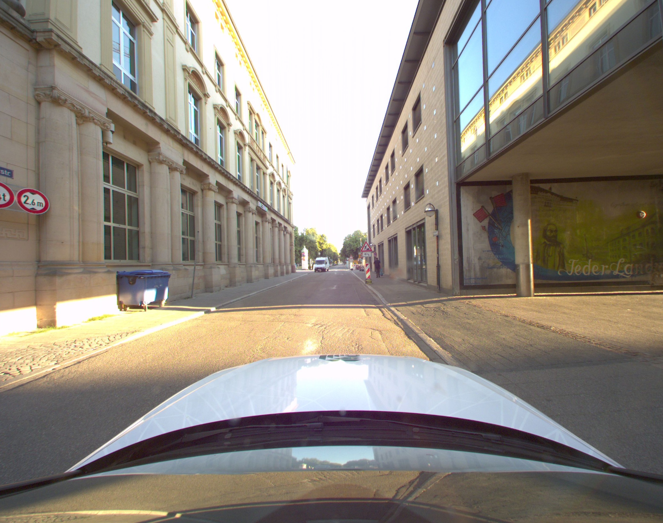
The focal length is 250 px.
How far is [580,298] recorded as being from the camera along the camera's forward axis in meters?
7.84

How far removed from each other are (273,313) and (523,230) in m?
8.81

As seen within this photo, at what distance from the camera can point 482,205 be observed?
30.3ft

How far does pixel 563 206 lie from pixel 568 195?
43 centimetres

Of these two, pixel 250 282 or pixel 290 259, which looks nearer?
pixel 250 282

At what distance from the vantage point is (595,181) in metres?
9.22

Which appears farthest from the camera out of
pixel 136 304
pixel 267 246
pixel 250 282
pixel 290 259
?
pixel 290 259

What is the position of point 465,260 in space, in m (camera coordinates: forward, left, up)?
(9.23, -4.82, -0.02)

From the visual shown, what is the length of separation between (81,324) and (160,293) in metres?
2.46

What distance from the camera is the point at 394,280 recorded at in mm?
18239

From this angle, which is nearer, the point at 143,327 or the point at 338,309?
the point at 143,327

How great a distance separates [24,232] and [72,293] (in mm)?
1698

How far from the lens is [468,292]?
9211 mm

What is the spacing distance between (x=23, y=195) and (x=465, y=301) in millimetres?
11904

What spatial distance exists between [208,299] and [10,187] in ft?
21.8

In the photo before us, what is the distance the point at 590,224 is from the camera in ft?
30.2

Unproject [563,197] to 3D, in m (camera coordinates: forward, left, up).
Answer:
(9.22, -8.46, 2.30)

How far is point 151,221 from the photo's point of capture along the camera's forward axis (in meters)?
9.98

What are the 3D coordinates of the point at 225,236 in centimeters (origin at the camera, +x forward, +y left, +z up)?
(1644, 735, 154)

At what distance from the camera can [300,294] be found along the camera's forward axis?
12438 millimetres

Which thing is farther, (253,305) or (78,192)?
(253,305)

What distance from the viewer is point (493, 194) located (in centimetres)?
928

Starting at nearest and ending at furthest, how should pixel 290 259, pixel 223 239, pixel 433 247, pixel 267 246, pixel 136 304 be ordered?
pixel 136 304 < pixel 433 247 < pixel 223 239 < pixel 267 246 < pixel 290 259
